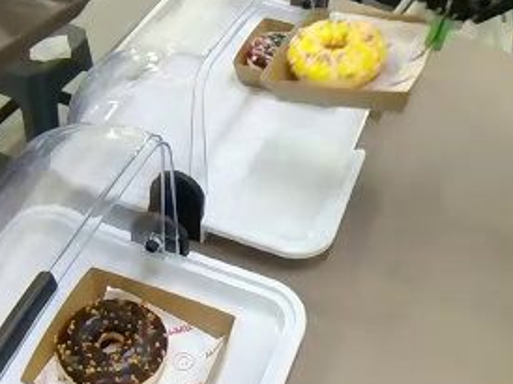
Is the breadth of the yellow donut located at (x=332, y=53) smaller than 0.2 metres?
yes

What's the z-distance of the chocolate donut located at (x=111, y=345) from the camera?
about 0.537 metres

Roughly how far is the chocolate donut located at (x=111, y=345) from the yellow donut located at (x=332, y=53) in the actual scene?
about 0.329 metres

